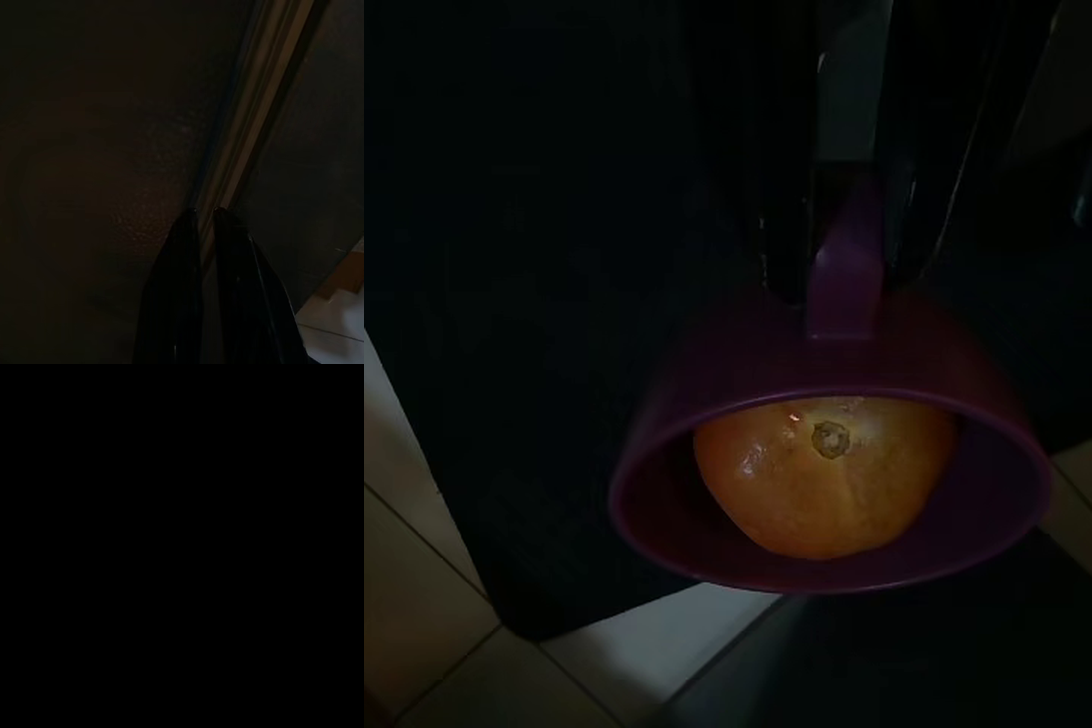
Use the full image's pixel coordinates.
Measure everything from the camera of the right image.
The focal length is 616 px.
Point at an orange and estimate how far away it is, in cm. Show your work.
Location: (823, 475)
Endpoints: (707, 487), (945, 468)
Size in pixels = √((945 - 707)² + (487 - 468)²) = 239 px
True size ≈ 5.7 cm
Depth = focal length × true size / size in pixels = 616 × 5.7 / 239 = 14.7 cm
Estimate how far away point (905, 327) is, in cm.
10.2
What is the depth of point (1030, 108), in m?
0.069
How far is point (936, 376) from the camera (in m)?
0.095
